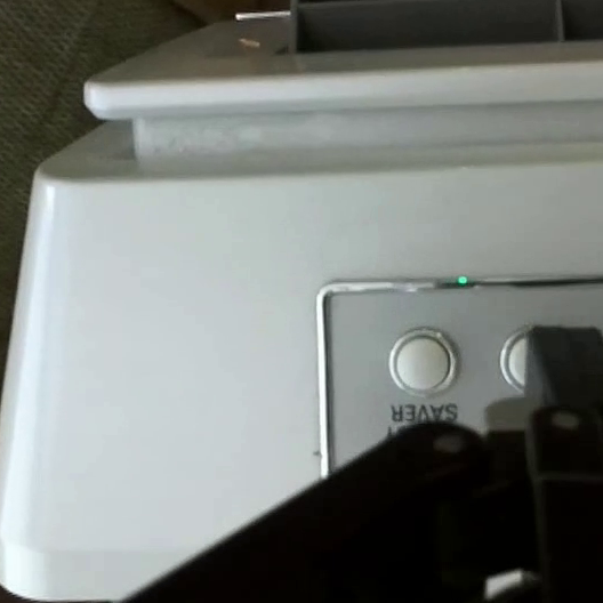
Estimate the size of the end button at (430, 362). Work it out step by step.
Real size: about 1.6 cm
Edges: (388, 362), (456, 362)
Apparent size = 456 - 388 = 68 px
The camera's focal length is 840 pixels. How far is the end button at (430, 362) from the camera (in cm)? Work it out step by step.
Depth = focal length * real size / apparent size = 840 * 1.6 / 68 = 19.8 cm
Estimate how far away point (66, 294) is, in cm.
20.6
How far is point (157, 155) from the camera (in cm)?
21.5
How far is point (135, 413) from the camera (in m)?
0.205
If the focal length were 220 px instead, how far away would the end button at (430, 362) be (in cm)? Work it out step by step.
Depth = focal length * real size / apparent size = 220 * 1.6 / 68 = 5.2 cm
